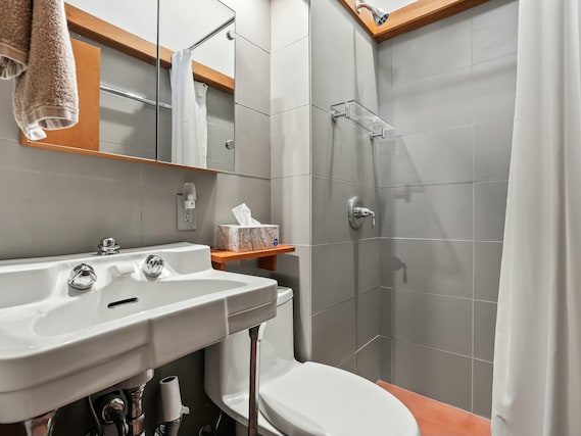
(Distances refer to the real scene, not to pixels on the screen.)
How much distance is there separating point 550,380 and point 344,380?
2.07 feet

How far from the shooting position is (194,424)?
1.12 meters

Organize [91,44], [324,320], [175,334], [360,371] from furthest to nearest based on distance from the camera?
[360,371] > [324,320] > [91,44] > [175,334]

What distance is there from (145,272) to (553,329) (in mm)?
1249

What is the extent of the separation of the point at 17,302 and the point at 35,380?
14.3 inches

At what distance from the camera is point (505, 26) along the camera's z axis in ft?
4.94

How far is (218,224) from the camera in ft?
4.06

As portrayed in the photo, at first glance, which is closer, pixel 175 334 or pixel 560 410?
pixel 175 334

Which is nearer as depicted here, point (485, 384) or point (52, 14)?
point (52, 14)

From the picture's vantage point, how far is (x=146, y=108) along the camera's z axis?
0.99 metres

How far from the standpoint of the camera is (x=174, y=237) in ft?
3.59

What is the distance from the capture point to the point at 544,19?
1.09 metres

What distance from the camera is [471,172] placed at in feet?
5.16

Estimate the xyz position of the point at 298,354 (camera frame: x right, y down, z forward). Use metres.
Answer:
(0.03, 0.59, 1.34)

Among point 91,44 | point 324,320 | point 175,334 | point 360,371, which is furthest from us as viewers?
point 360,371

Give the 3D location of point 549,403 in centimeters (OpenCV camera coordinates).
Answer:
(79, 57, 99)

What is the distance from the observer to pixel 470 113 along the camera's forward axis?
5.20ft

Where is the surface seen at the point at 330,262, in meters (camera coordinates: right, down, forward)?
(0.18, 0.21, 1.44)

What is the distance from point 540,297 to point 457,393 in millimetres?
841

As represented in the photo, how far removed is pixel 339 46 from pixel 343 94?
23 cm

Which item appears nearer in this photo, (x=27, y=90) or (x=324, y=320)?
(x=27, y=90)

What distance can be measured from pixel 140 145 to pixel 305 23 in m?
0.92

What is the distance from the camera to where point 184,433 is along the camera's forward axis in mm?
1085
